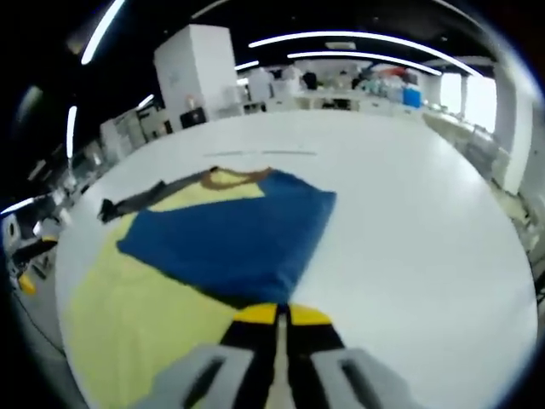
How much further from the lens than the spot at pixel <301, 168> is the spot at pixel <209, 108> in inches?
Close to 76.3in.
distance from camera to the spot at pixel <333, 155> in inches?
Roughly 11.9in from the viewpoint.
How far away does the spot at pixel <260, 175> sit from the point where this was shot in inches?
About 10.7in from the camera.
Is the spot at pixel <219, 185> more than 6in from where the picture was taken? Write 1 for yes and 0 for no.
1
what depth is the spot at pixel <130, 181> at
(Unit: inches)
Roughly 17.9in.
